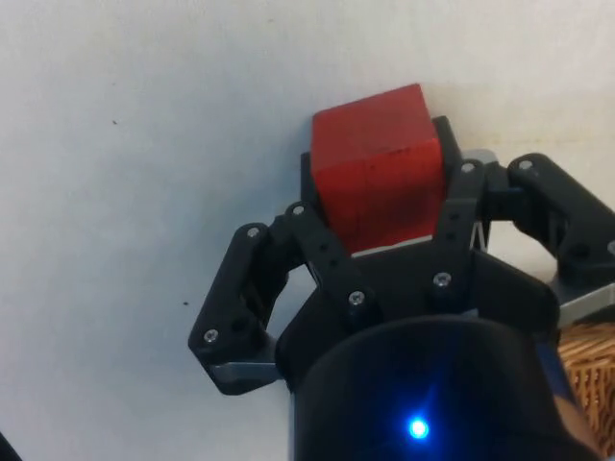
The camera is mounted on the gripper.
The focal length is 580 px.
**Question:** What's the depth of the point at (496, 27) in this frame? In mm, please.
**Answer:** 239

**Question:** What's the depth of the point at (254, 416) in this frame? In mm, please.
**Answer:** 402

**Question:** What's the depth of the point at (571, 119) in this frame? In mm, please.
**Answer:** 262

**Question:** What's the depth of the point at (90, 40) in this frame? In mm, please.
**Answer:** 244

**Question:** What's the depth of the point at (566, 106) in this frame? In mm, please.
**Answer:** 259

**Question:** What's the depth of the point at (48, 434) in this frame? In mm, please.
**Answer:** 418

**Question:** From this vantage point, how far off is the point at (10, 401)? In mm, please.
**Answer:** 396

